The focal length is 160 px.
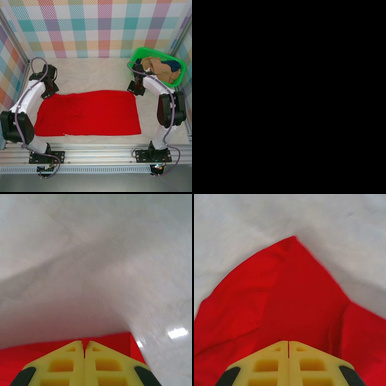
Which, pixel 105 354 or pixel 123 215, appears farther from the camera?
pixel 123 215

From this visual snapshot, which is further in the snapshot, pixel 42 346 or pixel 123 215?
pixel 42 346

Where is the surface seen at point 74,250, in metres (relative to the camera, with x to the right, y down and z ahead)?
(-0.019, -0.036, 0.140)

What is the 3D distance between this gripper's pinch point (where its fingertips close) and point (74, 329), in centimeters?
6.8

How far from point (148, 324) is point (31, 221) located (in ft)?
0.47

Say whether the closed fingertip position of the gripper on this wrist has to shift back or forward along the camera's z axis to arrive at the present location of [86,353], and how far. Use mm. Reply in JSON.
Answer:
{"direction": "back", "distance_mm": 18}

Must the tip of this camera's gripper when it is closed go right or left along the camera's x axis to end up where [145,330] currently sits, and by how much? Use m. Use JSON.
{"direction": "right", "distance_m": 0.054}

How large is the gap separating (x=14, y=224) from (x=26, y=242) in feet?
0.06

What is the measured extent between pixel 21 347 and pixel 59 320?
5.8 cm

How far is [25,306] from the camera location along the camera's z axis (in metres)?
0.16

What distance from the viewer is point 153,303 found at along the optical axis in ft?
0.48

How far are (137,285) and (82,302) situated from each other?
53mm

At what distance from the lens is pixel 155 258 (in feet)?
0.45

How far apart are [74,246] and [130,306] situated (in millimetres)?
75

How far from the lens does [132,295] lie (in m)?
0.15

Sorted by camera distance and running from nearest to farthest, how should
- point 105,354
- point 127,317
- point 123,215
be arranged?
1. point 105,354
2. point 123,215
3. point 127,317

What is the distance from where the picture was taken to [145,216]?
0.13m

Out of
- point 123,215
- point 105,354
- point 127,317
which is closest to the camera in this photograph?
point 105,354

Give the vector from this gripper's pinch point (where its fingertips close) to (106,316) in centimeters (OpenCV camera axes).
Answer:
(1.7, -1.0, 6.0)

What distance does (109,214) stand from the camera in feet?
0.43

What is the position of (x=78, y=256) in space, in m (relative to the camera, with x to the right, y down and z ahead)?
(-0.016, -0.030, 0.141)

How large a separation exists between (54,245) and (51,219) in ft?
0.07

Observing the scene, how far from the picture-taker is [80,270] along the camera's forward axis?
0.473 feet

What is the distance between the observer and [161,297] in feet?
0.47

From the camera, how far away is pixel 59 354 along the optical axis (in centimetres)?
7.1

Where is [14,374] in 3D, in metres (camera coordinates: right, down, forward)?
(-0.092, 0.096, 0.169)
